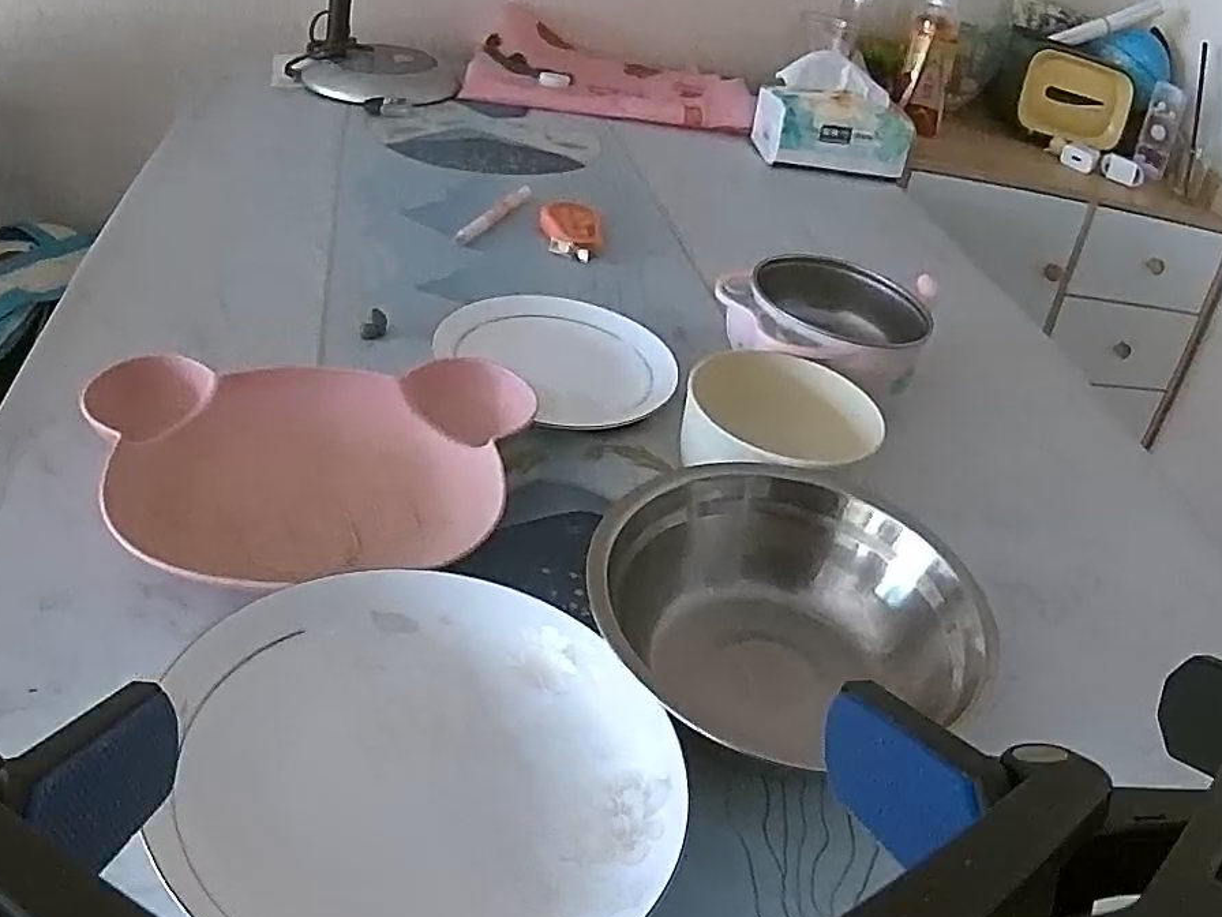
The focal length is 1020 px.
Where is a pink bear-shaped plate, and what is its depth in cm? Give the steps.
Pixel: (297, 474)
Edge pixels: (103, 469), (503, 473)
Size in the image = √((503 − 103)² + (473 − 469)²) = 400 px
Physical size ≈ 19.9 cm
Distance = focal length × physical size / size in the image = 1020 × 19.9 / 400 = 50.7 cm
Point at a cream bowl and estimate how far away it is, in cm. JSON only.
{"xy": [782, 419], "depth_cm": 57.8}
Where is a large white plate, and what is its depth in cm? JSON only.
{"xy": [427, 767], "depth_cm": 38.5}
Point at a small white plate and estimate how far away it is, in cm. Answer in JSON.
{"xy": [557, 360], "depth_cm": 65.6}
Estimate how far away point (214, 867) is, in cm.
32.8
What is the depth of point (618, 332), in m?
0.68
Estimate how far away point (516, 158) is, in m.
0.96
